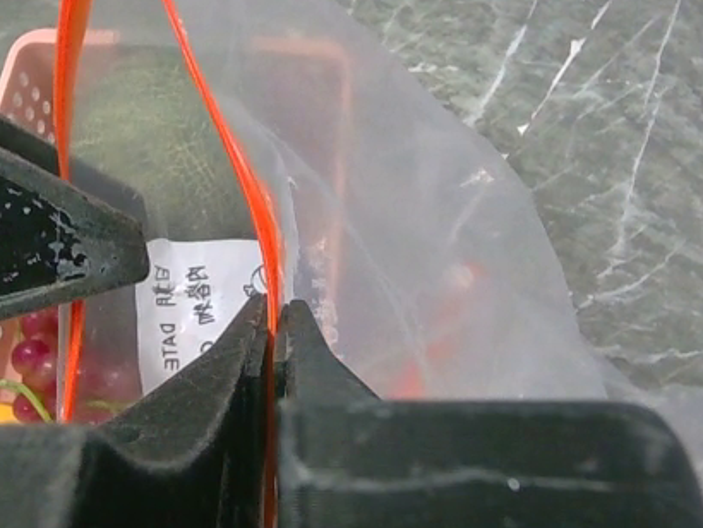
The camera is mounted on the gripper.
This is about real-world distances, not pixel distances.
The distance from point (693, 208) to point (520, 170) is 112 millimetres.
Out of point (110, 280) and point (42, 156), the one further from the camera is point (42, 156).
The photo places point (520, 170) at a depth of 459 millimetres.
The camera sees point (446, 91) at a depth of 480 millimetres.
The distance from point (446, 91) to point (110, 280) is 371 millimetres.
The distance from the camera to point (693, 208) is 451 millimetres.
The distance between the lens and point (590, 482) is 34 millimetres.
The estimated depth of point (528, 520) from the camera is 33 millimetres.
